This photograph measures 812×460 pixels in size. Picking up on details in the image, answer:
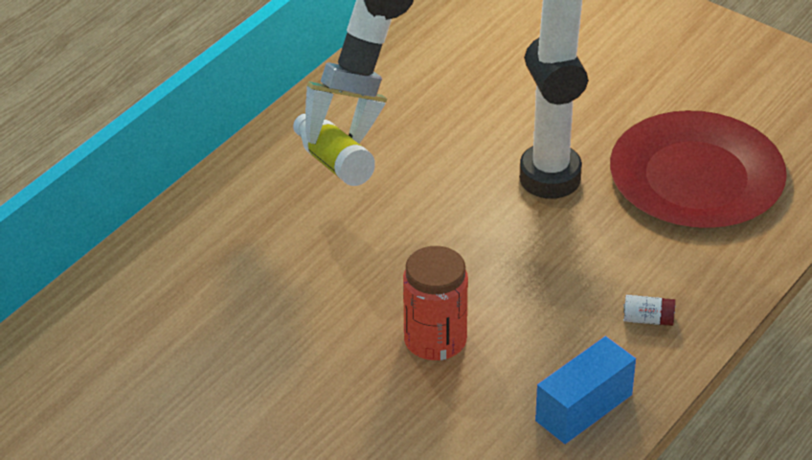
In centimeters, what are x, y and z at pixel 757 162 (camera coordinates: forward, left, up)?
(260.4, -47.1, 9.0)

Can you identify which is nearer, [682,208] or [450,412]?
[450,412]

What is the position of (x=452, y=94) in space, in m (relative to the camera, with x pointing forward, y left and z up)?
(2.729, -0.065, 0.190)

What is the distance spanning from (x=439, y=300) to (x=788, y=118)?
0.675m

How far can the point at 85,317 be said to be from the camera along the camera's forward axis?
2422 mm

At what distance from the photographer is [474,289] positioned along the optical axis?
2.450 meters

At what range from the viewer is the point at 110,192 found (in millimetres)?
2491

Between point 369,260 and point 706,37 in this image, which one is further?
point 706,37

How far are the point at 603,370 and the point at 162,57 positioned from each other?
200.1 cm

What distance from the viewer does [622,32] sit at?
2828 mm

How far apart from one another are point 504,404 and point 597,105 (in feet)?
1.869

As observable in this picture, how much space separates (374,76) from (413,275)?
28.2 centimetres

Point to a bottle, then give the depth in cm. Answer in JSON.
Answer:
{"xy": [338, 152], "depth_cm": 238.4}

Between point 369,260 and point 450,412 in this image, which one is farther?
point 369,260

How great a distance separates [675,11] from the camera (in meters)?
2.861

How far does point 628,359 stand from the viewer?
2.275 m

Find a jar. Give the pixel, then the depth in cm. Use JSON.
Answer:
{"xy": [435, 303], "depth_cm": 228.7}

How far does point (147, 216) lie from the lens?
8.382 feet

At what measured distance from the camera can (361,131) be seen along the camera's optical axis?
2449 mm
